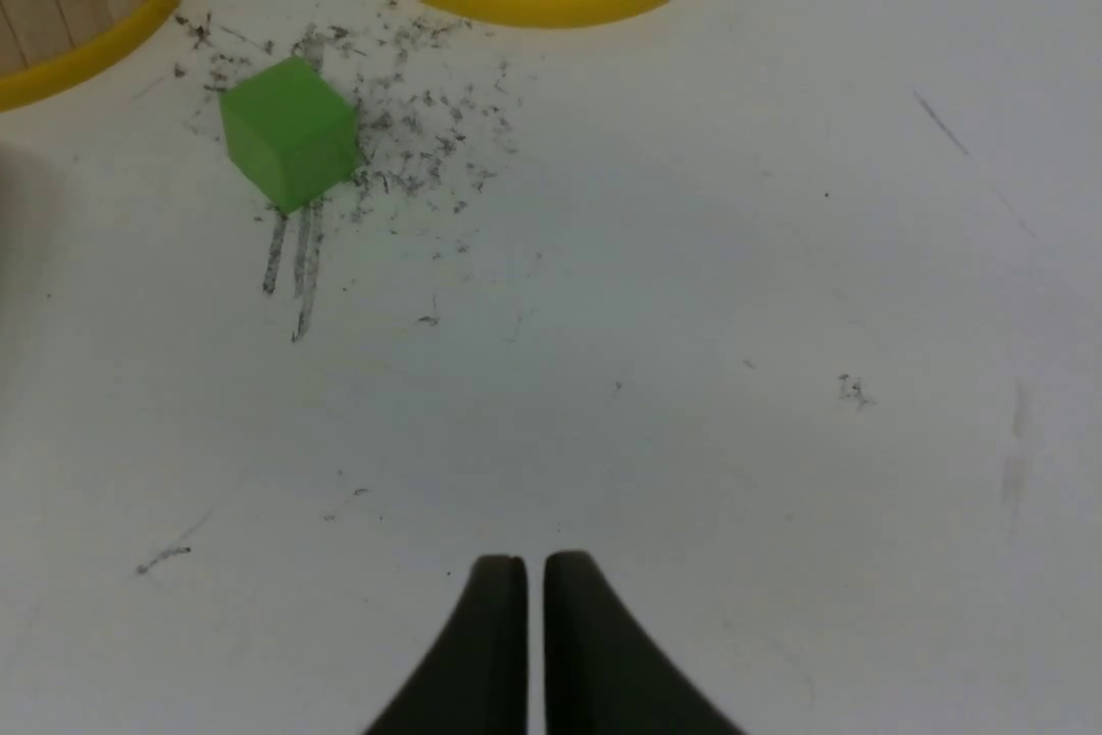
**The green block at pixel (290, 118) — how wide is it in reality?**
0.047 m

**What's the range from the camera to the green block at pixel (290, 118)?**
0.322 m

